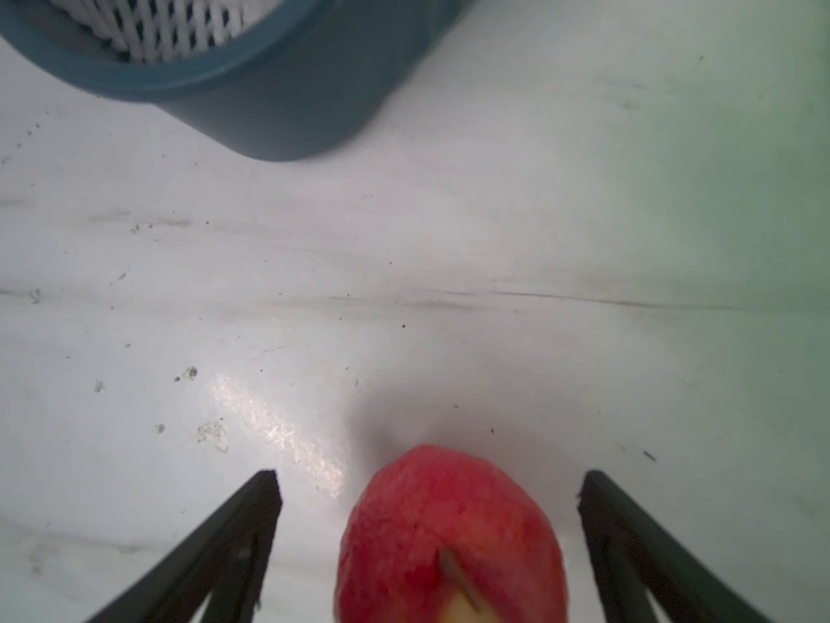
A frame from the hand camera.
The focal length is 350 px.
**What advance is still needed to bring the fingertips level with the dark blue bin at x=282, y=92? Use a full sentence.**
For the fingertips to be even with the dark blue bin, the arm must advance 1.6 inches.

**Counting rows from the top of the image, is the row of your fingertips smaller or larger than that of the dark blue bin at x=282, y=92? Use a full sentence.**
The row number is larger for the fingertips.

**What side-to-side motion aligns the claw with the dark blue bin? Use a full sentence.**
The lateral move that lines the hand up with the dark blue bin is 1.5 inches to the left.

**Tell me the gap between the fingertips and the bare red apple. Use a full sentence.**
The gap between the jaw tips and the bare red apple is about 1.0 inches.

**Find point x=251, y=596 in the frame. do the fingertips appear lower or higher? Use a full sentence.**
In the frame, the fingertips appear higher than point x=251, y=596.

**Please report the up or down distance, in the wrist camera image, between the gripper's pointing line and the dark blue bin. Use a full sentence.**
In the gripper's frame, the dark blue bin sits relative to its pointing line, up or down, at 3.6 inches up.

